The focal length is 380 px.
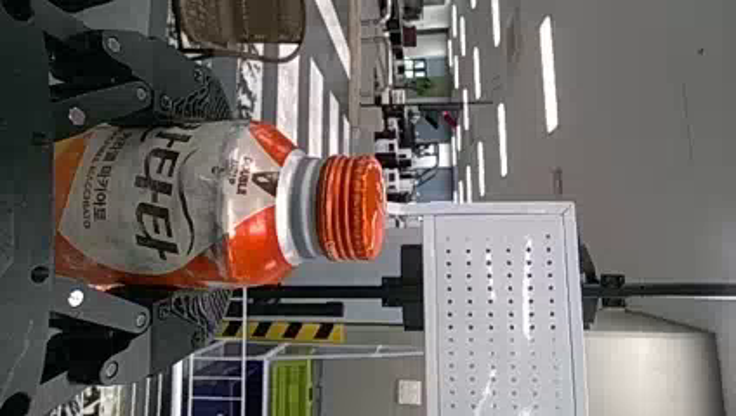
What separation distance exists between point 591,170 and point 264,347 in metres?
3.00

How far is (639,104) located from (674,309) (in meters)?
1.41

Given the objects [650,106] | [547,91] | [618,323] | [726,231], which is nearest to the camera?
[726,231]

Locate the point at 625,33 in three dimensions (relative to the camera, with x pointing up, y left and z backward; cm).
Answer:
(133.3, -198.3, -286.5)

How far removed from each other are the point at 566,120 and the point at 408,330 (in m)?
3.30

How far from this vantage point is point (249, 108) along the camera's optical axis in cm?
279.4

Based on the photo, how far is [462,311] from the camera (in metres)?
0.48

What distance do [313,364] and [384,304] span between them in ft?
2.67

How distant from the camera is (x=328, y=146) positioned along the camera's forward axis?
205.91 inches

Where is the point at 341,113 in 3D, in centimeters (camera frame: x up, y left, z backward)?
(151.7, 44.1, -612.8)

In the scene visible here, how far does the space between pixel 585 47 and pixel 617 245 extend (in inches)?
75.36

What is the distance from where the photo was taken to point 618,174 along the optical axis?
2.86 m

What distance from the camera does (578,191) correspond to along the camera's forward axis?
11.314 feet

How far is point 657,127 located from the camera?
8.067 feet

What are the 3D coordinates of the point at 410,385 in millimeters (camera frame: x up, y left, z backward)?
(-986, -232, -2056)

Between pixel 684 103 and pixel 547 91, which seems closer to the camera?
pixel 684 103

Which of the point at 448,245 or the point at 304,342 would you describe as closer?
the point at 448,245

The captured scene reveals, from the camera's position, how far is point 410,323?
4.791ft

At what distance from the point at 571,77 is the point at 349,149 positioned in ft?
12.58

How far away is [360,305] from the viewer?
2.14 m

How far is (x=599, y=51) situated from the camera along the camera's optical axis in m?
3.23

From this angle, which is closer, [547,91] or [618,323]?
[618,323]

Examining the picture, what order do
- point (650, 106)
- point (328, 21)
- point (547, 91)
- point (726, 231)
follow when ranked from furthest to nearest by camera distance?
point (328, 21) > point (547, 91) > point (650, 106) > point (726, 231)
